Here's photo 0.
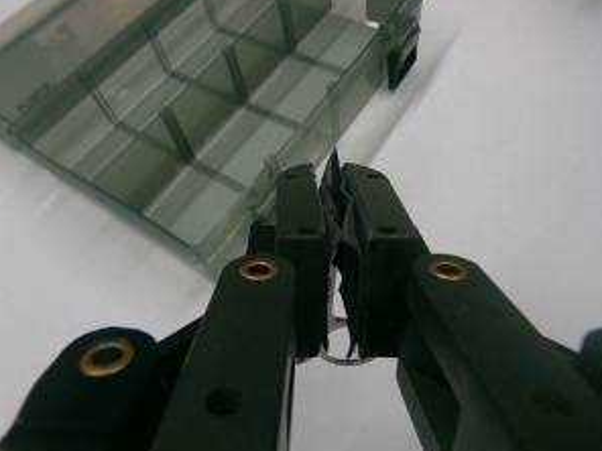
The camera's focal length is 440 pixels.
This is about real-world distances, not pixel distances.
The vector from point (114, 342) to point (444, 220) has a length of 16.9cm.
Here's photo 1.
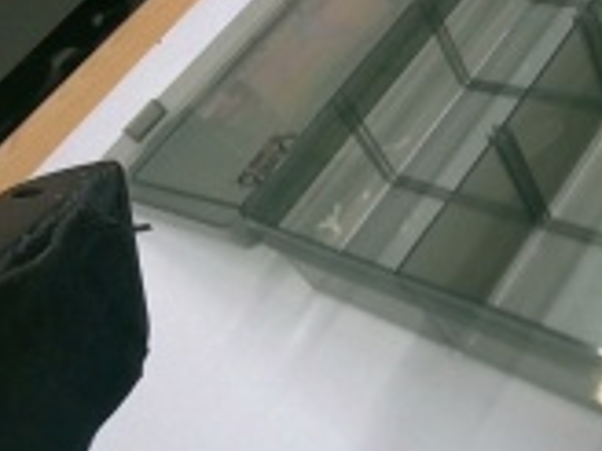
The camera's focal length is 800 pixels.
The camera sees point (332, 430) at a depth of 22.5cm.
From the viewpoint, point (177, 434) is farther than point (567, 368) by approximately 8.0cm.
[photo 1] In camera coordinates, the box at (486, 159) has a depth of 20.6cm.
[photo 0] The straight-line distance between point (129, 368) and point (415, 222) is 16.6cm.
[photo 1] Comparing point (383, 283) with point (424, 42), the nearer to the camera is point (383, 283).
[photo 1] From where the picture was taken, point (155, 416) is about 26.6cm away.
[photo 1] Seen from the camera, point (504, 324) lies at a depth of 16.9cm.
